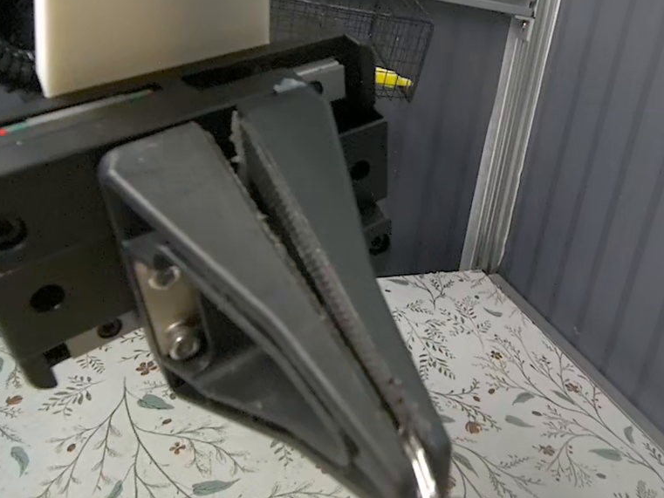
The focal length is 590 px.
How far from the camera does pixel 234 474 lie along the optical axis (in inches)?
20.38

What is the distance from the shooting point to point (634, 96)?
62.5 centimetres

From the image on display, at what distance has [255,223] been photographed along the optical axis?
0.118 meters

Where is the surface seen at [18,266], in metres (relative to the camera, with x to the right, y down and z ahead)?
(-0.059, 0.002, 0.127)

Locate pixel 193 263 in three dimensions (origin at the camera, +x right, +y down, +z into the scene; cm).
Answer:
(-2.4, 0.2, 11.5)

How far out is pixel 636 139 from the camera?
0.626 m

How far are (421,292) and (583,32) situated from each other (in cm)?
38.7

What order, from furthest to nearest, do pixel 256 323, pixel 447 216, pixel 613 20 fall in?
pixel 447 216, pixel 613 20, pixel 256 323

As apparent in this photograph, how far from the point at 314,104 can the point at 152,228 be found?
0.138 ft

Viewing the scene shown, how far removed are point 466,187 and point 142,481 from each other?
1.846 feet

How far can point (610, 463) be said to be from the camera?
544mm

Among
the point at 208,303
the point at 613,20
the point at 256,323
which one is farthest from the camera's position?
the point at 613,20

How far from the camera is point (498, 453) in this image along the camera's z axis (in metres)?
0.550

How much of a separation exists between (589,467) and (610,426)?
0.244 ft

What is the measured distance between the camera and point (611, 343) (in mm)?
687

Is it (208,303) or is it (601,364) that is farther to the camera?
(601,364)

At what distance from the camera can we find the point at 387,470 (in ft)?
0.323

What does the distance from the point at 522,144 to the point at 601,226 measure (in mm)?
189

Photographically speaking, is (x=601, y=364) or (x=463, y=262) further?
(x=463, y=262)

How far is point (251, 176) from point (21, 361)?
6.5 cm

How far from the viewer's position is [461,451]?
55.0 centimetres

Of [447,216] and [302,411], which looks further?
[447,216]

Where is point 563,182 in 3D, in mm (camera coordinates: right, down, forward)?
(317, -85, 756)
